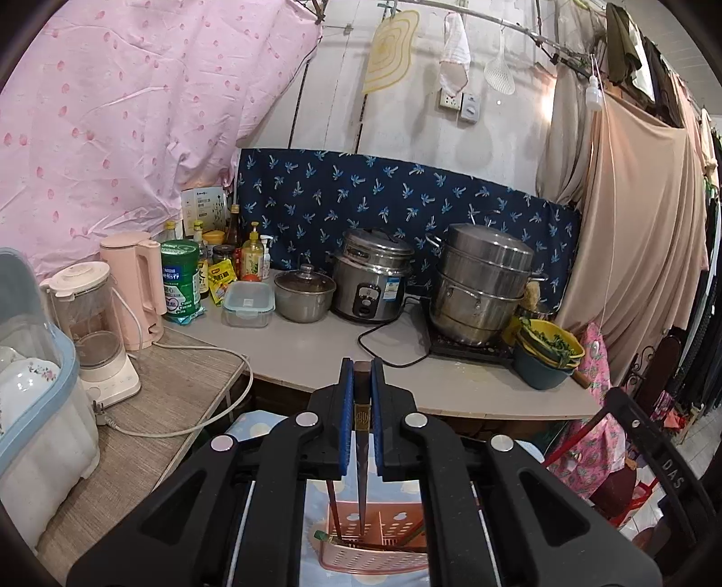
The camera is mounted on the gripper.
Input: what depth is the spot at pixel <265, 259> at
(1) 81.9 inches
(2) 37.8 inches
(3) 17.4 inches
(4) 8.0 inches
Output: (2)
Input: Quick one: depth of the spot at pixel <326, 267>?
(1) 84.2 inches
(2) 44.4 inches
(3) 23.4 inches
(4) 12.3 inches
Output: (2)
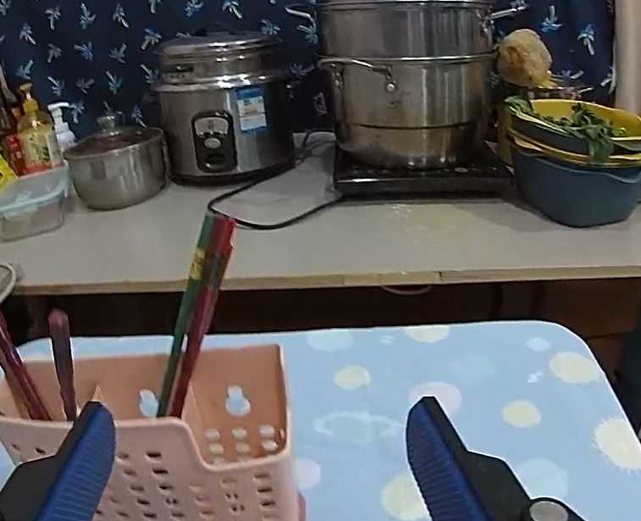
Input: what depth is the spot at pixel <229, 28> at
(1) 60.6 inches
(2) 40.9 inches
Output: (2)
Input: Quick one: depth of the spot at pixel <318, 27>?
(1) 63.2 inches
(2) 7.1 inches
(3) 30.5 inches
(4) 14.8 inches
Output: (3)
